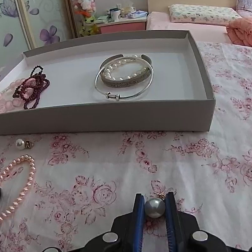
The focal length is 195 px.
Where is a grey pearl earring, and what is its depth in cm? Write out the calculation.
Location: (154, 207)
Opposite edges: (153, 197), (155, 218)
Size in pixels = √((155 - 153)² + (218 - 197)²) = 21 px
Real size ≈ 1.4 cm
Distance from the camera = focal length × real size / size in pixels = 195 × 1.4 / 21 = 13.0 cm
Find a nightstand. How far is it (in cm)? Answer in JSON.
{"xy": [120, 25], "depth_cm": 156.4}
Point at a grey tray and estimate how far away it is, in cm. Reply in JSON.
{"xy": [92, 123], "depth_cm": 16.6}
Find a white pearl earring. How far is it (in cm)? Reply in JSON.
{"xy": [21, 143], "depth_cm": 16.4}
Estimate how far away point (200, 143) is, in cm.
16.2
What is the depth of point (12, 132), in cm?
17.9
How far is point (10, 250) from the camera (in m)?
0.104
